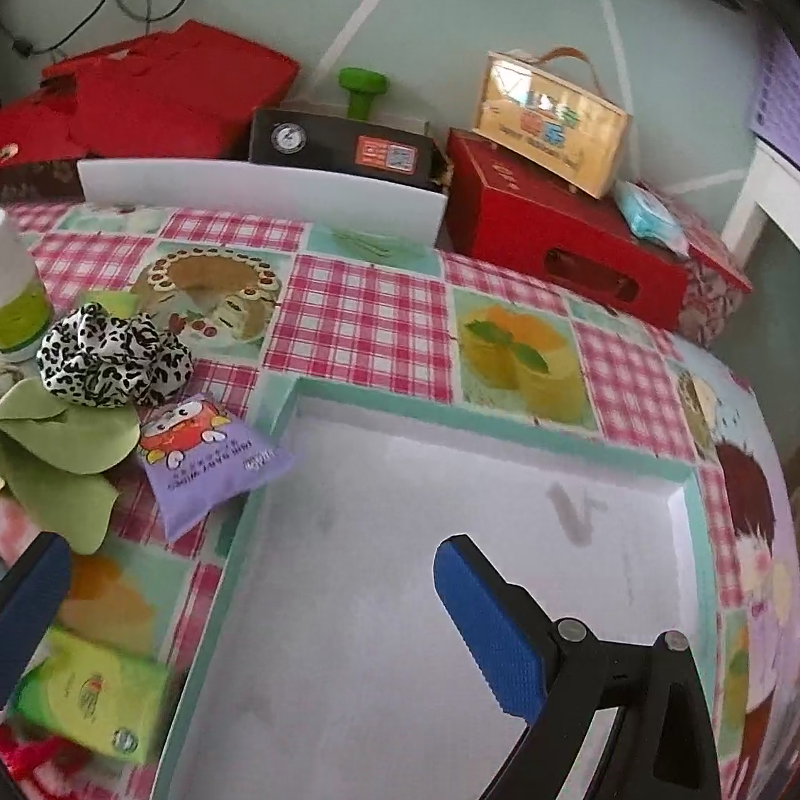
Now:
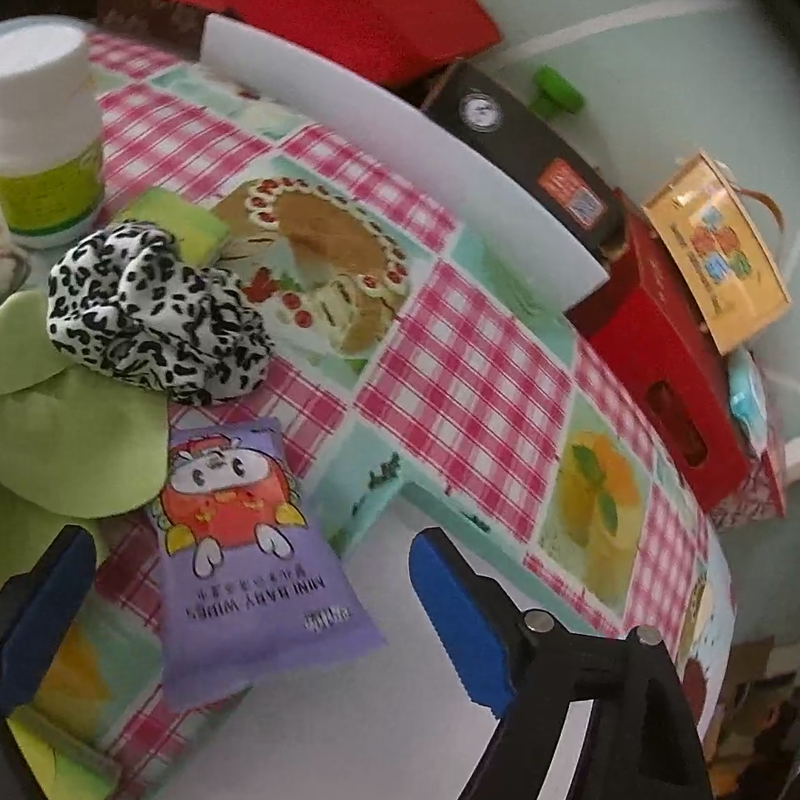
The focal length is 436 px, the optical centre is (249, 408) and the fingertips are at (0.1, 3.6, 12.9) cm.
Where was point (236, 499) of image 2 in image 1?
[185, 426]
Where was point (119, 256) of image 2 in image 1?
[73, 327]
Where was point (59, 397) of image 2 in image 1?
[65, 422]
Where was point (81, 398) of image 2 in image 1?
[79, 421]
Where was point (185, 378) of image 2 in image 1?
[134, 379]
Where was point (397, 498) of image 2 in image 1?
[308, 398]
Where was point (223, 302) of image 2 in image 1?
[141, 328]
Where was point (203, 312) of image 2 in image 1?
[129, 334]
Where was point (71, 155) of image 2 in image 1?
[23, 287]
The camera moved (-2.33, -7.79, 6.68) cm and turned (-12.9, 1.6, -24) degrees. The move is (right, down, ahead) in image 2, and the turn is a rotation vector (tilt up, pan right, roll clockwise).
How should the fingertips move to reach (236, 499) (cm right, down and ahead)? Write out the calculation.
Same point in image 1: (185, 426)
Lens distortion: small
With the camera's turn undone = (185, 426) rotated by (12.9, -1.6, 24) degrees = (190, 298)
Parallax in y = 298 - 499 = -201 px
Pixels from centre = 298 - 408 = -110 px
Depth = (focal length * move down - pixels from centre * move ahead) / parallax = (436 * (-7.79) - (-110) * 6.68) / (-201) = (-3396.44 - (-734.8)) / (-201) = -2661.64 / (-201) = 13.2 cm
Right of the camera = (x - centre x) * depth / focal length = (236 - 249) * 13.2 / 436 = -0.4 cm
Down from the camera = (y - centre y) * depth / focal length = (499 - 408) * 13.2 / 436 = 2.8 cm
From the fingertips = (right, down, depth) - fingertips = (-0.4, 2.8, 13.2) - (0.1, 3.6, 12.9) = (-0.5, -0.8, 0.3) cm
Between the fingers? yes
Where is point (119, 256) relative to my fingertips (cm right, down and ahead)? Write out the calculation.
Same point in image 1: (73, 327)
Lens distortion: small
With the camera's turn undone = (73, 327) rotated by (12.9, -1.6, 24) degrees = (117, 144)
Parallax in y = 144 - 256 = -112 px
Pixels from centre = 144 - 408 = -264 px
Depth = (focal length * move down - pixels from centre * move ahead) / parallax = (436 * (-7.79) - (-264) * 6.68) / (-112) = (-3396.44 - (-1763.52)) / (-112) = -1632.92 / (-112) = 14.6 cm
Right of the camera ~ -4.7 cm
Down from the camera ~ -5.5 cm
From the fingertips = (right, down, depth) - fingertips = (-4.7, -5.5, 14.6) - (0.1, 3.6, 12.9) = (-4.8, -9.1, 1.7) cm
Between the fingers? no
